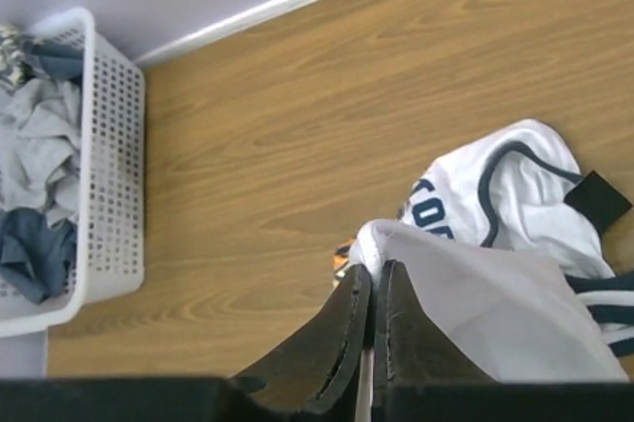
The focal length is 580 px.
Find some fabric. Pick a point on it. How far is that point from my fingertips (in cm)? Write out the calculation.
Where the fingertips would meet: at (378, 275), depth ≈ 14.9 cm
Fabric: at (34, 254), depth ≈ 69.6 cm
Forward = object depth − fingertip depth = 69.6 − 14.9 = 54.7 cm
Right of the fingertips ≈ -44.2 cm
Down from the fingertips ≈ 4.6 cm
Straight-line distance = √(forward² + right² + down²) = √(54.7² + (-44.2)² + 4.6²) = 70.5 cm
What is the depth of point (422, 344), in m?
0.09
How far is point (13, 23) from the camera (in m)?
0.65
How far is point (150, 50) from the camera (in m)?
0.71
